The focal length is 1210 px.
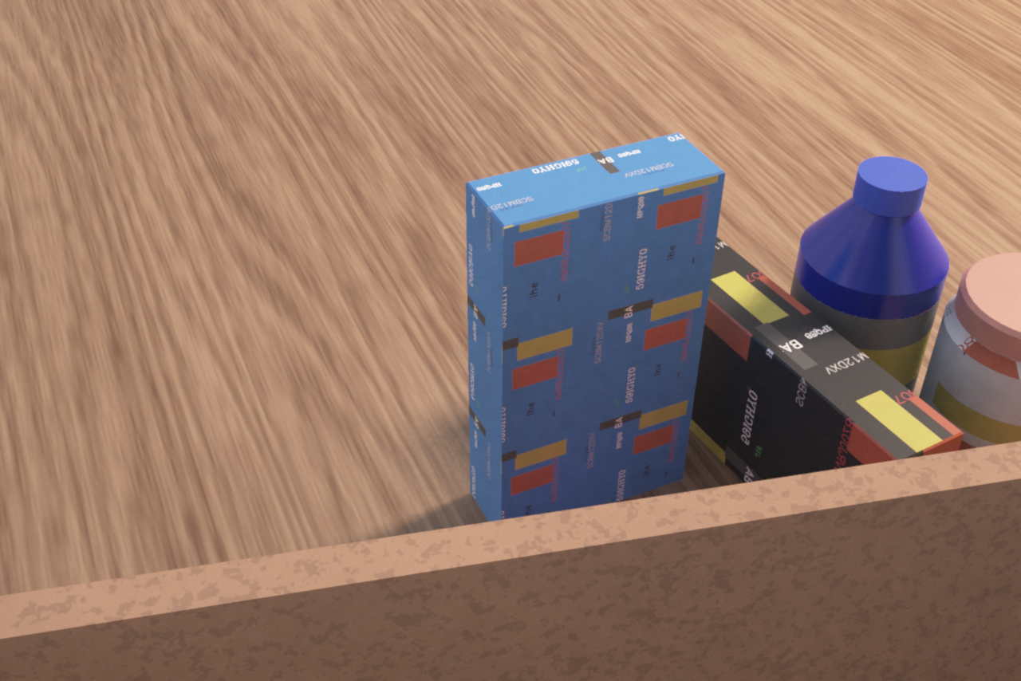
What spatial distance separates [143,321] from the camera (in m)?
0.668

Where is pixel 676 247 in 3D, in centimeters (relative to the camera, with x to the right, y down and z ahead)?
(6.6, -3.7, 48.4)

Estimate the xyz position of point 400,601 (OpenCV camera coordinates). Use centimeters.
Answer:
(-2.9, 6.8, 31.8)

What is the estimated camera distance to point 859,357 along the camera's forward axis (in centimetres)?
52.1

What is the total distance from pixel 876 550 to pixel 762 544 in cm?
3.8

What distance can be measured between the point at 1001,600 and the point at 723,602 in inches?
3.81

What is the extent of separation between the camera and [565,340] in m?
0.487

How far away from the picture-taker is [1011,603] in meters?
0.380

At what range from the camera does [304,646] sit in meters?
0.321

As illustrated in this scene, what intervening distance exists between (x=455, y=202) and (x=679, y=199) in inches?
12.44

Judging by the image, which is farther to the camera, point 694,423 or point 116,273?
point 116,273

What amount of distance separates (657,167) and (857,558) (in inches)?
7.27

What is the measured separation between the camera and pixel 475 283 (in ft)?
1.585

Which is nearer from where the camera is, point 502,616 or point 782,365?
point 502,616

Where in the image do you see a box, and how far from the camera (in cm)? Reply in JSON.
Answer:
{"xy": [586, 324], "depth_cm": 48.7}

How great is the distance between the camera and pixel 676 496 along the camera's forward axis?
1.098 ft

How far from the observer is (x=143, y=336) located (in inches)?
25.90

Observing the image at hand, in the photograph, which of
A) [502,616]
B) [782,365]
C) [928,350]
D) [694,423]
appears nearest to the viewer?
[502,616]
